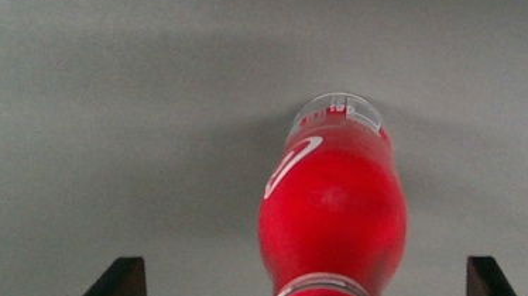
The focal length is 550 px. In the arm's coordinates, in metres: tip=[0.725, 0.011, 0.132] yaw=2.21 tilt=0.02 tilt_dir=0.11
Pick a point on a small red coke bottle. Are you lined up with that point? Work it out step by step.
Small red coke bottle: pixel (332, 217)
Where the gripper would land: (299, 267)
Error right in the picture ≈ 0.009 m
Error up in the picture ≈ 0.014 m
Picture right, in the arm's axes = (cos(yaw), sin(yaw)) = (cos(2.21), sin(2.21)) = (-0.597, 0.803)
Picture up, in the arm's axes = (-sin(yaw), cos(yaw)) = (-0.803, -0.597)
Move = error right × picture right + error up × picture up = 0.009 × (-0.597, 0.803) + 0.014 × (-0.803, -0.597) = (-0.017, -0.001) m
Goal = tip + move = (0.725, 0.011) + (-0.017, -0.001) = (0.708, 0.010) m
Distance to move = √((-0.017)² + (-0.001)²) = 0.017 m
Lined up (within 0.02 m)? 0.017 < 0.02, so yes
